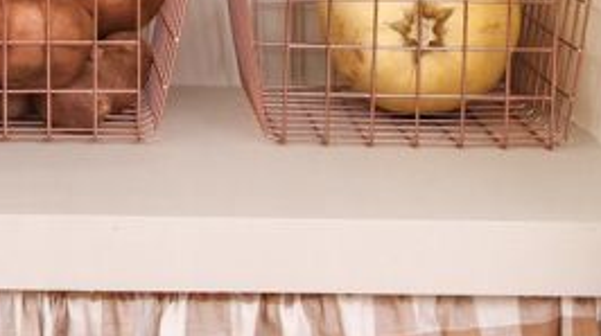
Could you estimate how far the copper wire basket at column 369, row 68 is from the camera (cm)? 210.6 centimeters.
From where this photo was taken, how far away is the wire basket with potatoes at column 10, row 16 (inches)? 81.3 inches.
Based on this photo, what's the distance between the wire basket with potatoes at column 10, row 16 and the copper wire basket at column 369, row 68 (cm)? 24.9 centimeters.
